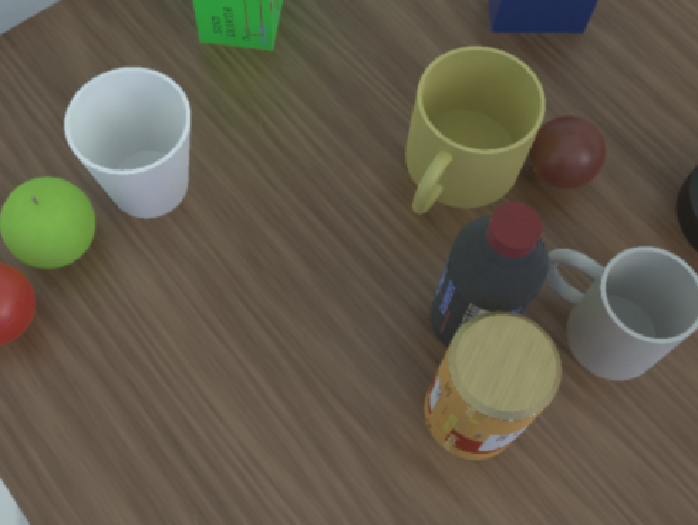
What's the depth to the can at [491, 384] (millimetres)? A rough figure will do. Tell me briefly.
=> About 516mm.
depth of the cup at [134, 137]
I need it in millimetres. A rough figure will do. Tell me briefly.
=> Close to 685mm.
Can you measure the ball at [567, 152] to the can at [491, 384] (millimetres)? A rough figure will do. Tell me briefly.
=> It comes to 225mm.
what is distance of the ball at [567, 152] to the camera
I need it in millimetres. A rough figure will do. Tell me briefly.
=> The depth is 662mm.
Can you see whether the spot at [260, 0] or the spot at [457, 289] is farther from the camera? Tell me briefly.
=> The spot at [260, 0], it's more distant.
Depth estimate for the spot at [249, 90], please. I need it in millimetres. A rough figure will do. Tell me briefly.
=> That's 733mm.
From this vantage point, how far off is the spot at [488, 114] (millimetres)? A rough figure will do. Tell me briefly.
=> Around 726mm.
